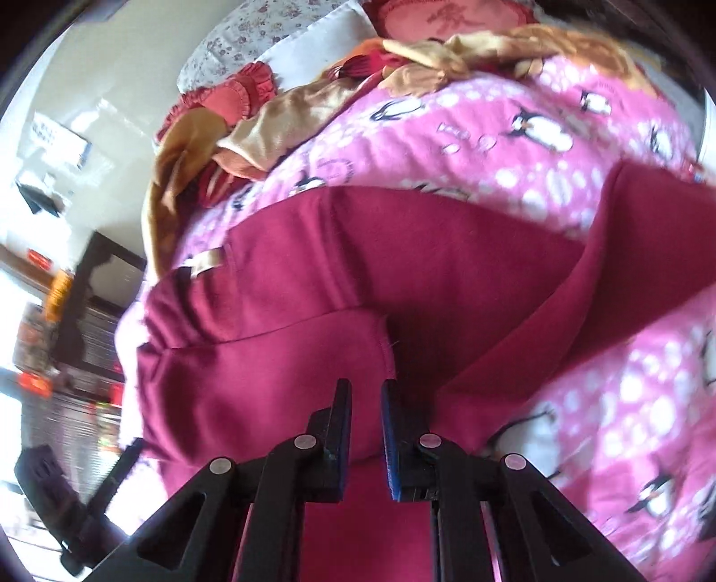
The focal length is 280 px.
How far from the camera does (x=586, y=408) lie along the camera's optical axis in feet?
0.359

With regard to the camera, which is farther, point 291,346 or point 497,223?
point 291,346

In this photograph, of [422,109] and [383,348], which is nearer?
[383,348]

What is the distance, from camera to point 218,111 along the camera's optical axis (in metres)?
0.466

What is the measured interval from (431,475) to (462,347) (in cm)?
7.9

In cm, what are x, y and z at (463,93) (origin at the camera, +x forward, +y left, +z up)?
(16.2, -8.6, 18.8)

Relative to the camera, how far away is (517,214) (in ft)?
0.472

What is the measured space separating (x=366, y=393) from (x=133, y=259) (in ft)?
6.448

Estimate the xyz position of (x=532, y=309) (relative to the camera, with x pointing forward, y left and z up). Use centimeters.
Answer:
(12.0, -8.6, 0.5)

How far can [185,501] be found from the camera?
1.96 inches

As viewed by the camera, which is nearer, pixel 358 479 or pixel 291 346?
pixel 358 479

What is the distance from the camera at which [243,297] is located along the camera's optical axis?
21.5cm

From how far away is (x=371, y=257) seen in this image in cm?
15.5

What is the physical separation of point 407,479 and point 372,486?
74 mm

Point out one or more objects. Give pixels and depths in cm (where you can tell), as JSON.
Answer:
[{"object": "sweater", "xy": [403, 269], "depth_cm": 14.8}, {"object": "dark table", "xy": [108, 278]}]

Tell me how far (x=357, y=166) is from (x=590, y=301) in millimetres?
177

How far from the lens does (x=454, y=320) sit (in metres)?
0.137

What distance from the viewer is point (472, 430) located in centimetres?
11.1
